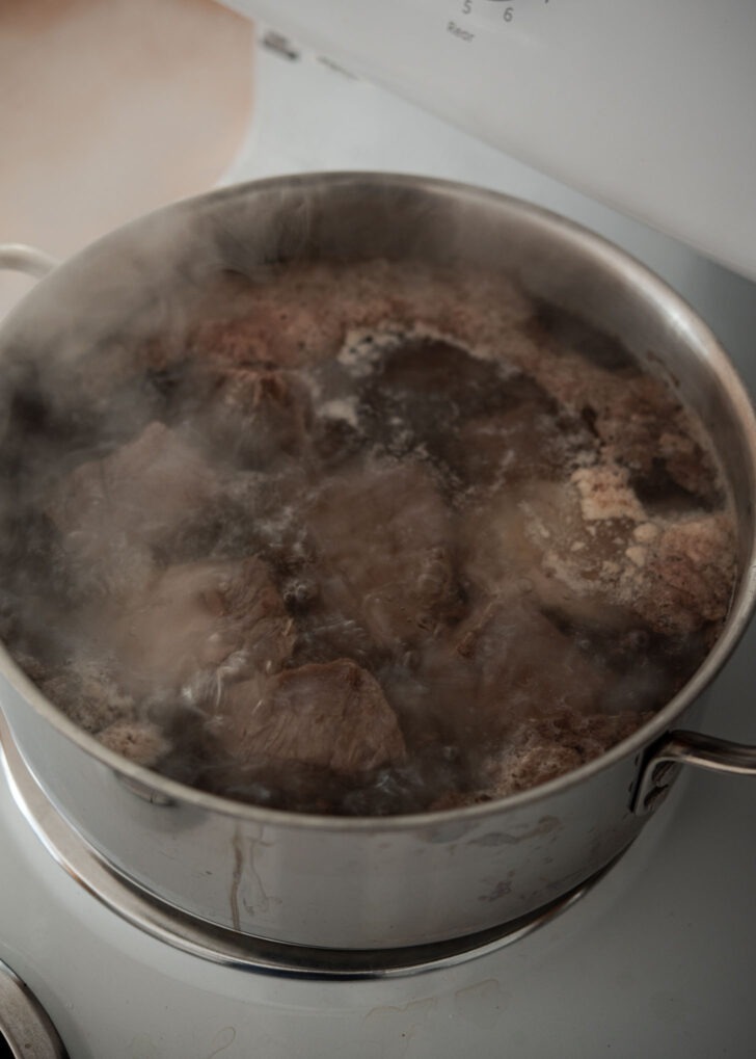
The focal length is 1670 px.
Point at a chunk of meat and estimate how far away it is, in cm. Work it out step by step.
Position in the image: (312, 718)
Endpoints: (214, 716), (398, 726)
Size in the image = √((398 − 214)² + (726 − 716)²) = 184 px
True size ≈ 6.3 cm
Distance = focal length × true size / size in the image = 1670 × 6.3 / 184 = 57.2 cm
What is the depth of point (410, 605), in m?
0.62
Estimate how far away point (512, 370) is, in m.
0.72
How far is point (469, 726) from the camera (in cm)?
58.7
